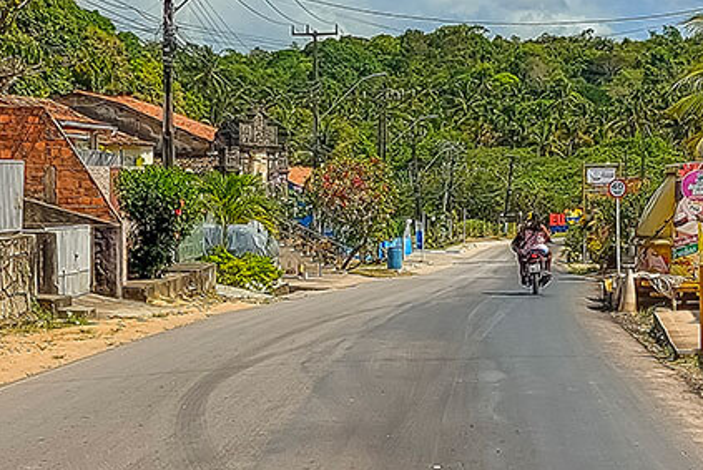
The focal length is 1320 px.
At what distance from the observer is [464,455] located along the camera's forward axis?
10.5 meters

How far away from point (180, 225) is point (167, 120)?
3.24 m

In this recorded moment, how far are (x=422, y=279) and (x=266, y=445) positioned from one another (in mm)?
35123

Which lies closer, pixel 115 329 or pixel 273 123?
pixel 115 329

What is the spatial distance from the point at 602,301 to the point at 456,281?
12.4 metres

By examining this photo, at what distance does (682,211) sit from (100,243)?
40.4 ft

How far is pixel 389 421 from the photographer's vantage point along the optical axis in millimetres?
12214

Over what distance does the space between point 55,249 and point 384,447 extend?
1591cm

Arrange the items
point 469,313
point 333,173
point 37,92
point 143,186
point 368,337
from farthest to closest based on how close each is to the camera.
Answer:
point 333,173, point 37,92, point 143,186, point 469,313, point 368,337

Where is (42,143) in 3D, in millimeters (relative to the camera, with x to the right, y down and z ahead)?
(-6842, -2022, 29002)

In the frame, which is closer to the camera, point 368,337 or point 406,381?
point 406,381

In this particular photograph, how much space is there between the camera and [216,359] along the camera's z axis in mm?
17436

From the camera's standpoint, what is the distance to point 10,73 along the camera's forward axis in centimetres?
3435

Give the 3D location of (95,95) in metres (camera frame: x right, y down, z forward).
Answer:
(-10.12, -5.52, 51.77)

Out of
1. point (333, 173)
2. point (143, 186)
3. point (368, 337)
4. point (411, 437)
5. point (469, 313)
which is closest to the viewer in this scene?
point (411, 437)

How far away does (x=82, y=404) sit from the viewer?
13.5 m

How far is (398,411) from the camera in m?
12.8

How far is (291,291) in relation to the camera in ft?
131

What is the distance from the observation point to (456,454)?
10.6m

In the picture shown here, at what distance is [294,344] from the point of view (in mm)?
19364

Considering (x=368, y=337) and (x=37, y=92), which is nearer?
(x=368, y=337)

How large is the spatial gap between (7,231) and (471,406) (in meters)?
13.7

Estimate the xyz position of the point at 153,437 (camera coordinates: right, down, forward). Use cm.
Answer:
(-169, 173, 1130)
